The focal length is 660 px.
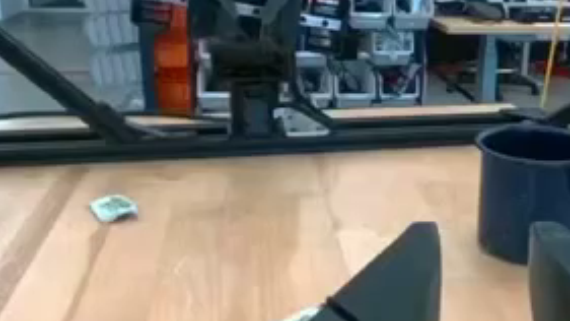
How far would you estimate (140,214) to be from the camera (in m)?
0.624

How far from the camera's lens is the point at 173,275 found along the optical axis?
20.25 inches

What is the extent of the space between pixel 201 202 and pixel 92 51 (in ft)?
8.002

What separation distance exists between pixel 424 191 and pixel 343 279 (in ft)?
0.631

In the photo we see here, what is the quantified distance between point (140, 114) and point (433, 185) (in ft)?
1.458

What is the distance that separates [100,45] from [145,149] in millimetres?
2266

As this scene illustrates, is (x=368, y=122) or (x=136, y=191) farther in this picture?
(x=368, y=122)

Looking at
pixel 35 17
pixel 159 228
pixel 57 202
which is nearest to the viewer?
pixel 159 228

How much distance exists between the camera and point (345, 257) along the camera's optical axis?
526mm

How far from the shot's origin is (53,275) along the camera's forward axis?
0.522 meters

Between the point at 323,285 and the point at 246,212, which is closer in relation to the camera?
the point at 323,285

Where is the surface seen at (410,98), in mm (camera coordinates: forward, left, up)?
(2541, -498, 244)

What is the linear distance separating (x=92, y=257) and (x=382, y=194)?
265 mm

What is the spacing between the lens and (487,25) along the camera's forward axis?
92.18 inches

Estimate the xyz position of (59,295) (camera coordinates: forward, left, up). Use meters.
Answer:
(0.496, 0.152, -0.093)

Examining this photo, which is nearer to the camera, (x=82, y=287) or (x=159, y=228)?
(x=82, y=287)

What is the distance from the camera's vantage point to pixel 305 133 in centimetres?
78.8

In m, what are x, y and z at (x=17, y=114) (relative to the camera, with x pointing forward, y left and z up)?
(0.909, 0.332, 0.059)

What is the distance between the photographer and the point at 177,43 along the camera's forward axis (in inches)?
109.72

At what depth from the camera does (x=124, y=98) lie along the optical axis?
2.938 meters

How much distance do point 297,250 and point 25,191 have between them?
0.969 ft

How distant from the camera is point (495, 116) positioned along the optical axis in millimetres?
839

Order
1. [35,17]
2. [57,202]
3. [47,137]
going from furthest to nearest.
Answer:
[35,17] > [47,137] > [57,202]
